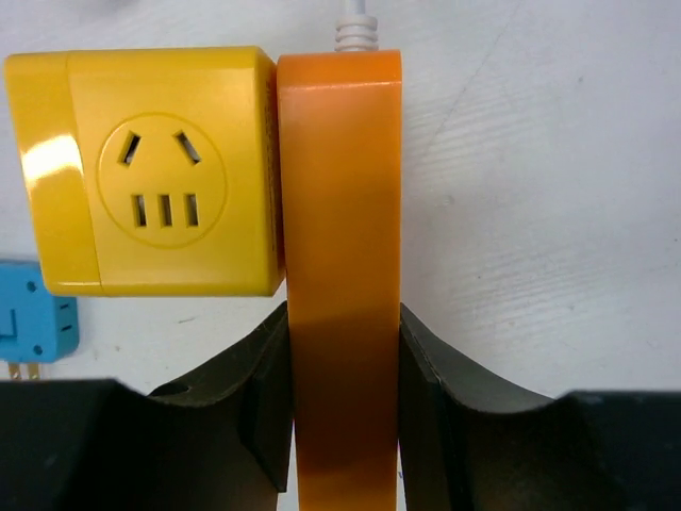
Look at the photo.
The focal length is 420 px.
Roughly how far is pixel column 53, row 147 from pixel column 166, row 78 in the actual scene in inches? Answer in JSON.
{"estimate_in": 1.2}
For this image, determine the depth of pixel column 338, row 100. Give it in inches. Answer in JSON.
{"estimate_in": 3.9}
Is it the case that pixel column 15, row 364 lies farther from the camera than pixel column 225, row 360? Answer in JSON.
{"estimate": true}
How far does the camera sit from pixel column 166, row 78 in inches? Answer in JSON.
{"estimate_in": 3.6}
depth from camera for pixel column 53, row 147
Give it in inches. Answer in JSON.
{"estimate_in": 3.7}
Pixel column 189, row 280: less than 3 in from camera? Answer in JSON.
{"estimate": false}
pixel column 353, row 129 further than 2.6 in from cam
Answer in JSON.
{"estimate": true}
